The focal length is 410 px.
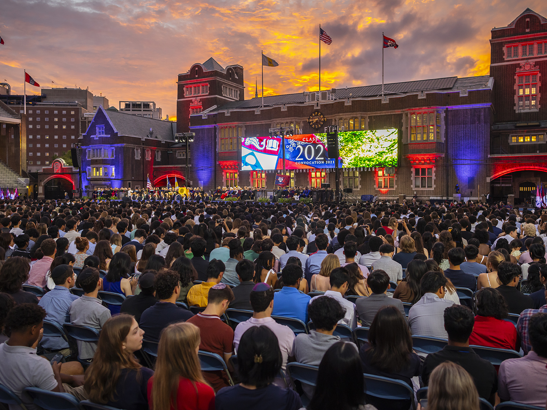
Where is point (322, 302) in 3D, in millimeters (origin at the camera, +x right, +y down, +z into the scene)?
(464, 918, 3888)

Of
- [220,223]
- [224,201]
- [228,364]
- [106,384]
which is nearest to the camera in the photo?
[106,384]

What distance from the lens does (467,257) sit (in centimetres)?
749

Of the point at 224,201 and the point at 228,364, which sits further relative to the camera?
the point at 224,201

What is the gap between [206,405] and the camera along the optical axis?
3.11 metres

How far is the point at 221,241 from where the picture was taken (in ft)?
36.6

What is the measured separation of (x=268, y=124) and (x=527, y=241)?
41.2 metres

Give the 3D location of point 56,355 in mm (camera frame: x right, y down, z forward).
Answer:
(-2755, 1914, 5374)

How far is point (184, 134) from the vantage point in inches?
2439

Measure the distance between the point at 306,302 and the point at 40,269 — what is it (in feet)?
16.6

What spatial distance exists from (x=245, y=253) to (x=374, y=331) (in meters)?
5.36

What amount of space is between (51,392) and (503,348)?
13.9 feet

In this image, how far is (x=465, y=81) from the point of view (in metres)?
44.0

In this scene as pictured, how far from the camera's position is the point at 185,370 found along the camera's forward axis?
10.00ft

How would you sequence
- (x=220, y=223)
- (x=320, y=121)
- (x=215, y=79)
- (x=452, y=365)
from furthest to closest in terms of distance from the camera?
(x=215, y=79)
(x=320, y=121)
(x=220, y=223)
(x=452, y=365)

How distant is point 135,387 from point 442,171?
3975cm

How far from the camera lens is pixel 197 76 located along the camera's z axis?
208 feet

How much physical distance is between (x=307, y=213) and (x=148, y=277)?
14.2 metres

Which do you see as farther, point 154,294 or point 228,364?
point 154,294

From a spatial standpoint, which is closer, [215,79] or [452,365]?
[452,365]

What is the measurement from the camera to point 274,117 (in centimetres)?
4755

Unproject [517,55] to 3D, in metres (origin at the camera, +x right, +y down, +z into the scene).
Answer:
(24.63, -15.09, 40.27)

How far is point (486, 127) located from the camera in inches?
1470
